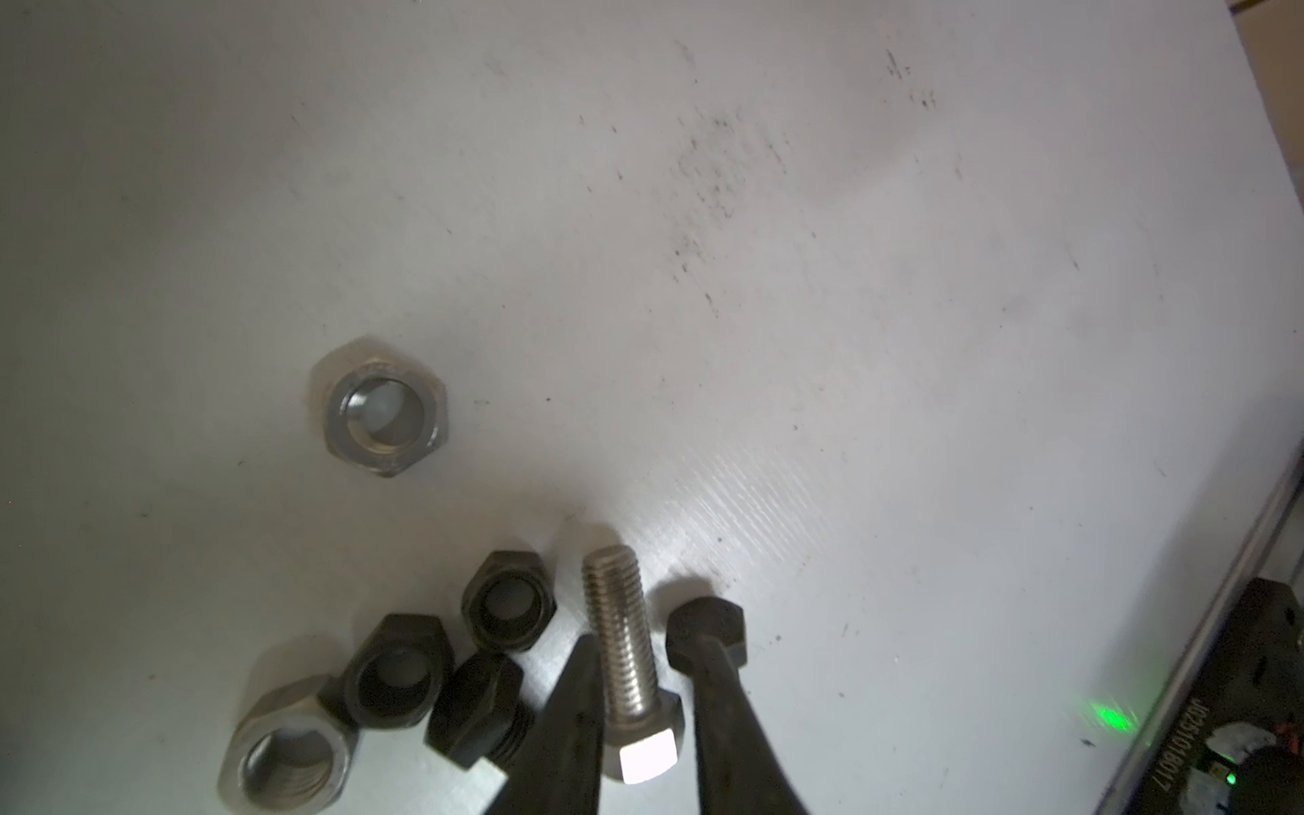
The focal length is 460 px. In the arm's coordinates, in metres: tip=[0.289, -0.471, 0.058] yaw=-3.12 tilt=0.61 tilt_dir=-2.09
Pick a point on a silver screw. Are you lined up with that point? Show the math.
Silver screw: at (623, 657)
Going straight down, the gripper lands at: (623, 624)
Error right in the image: about 0.000 m
Error up in the image: about -0.008 m
Image right, in the arm's axes = (cos(yaw), sin(yaw)) = (cos(-3.12), sin(-3.12)) = (-1.000, -0.022)
Image up, in the arm's axes = (-sin(yaw), cos(yaw)) = (0.022, -1.000)
Move = error right * image right + error up * image up = 0.000 * (-1.000, -0.022) + (-0.008) * (0.022, -1.000) = (0.000, 0.008) m
New position = tip + move = (0.289, -0.471) + (0.000, 0.008) = (0.289, -0.463) m
Distance to move = sqrt(0.000^2 + 0.008^2) = 0.008 m
Lined up (within 0.02 m)? 0.008 < 0.02, so yes
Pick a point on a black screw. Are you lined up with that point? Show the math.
Black screw: at (473, 716)
Going straight down, the gripper lands at: (623, 624)
Error right in the image: about -0.035 m
Error up in the image: about -0.014 m
Image right, in the arm's axes = (cos(yaw), sin(yaw)) = (cos(-3.12), sin(-3.12)) = (-1.000, -0.022)
Image up, in the arm's axes = (-sin(yaw), cos(yaw)) = (0.022, -1.000)
Move = error right * image right + error up * image up = -0.035 * (-1.000, -0.022) + (-0.014) * (0.022, -1.000) = (0.035, 0.015) m
New position = tip + move = (0.289, -0.471) + (0.035, 0.015) = (0.324, -0.456) m
Distance to move = sqrt(0.035^2 + 0.015^2) = 0.038 m
Lined up (within 0.02 m)? 0.038 >= 0.02, so no
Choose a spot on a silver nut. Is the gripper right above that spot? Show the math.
Silver nut: at (384, 409)
Going straight down, the gripper lands at: (623, 624)
Error right in the image: about -0.055 m
Error up in the image: about 0.050 m
Image right, in the arm's axes = (cos(yaw), sin(yaw)) = (cos(-3.12), sin(-3.12)) = (-1.000, -0.022)
Image up, in the arm's axes = (-sin(yaw), cos(yaw)) = (0.022, -1.000)
Move = error right * image right + error up * image up = -0.055 * (-1.000, -0.022) + 0.050 * (0.022, -1.000) = (0.056, -0.049) m
New position = tip + move = (0.289, -0.471) + (0.056, -0.049) = (0.345, -0.520) m
Distance to move = sqrt(0.056^2 + (-0.049)^2) = 0.074 m
Lined up (within 0.02 m)? 0.074 >= 0.02, so no
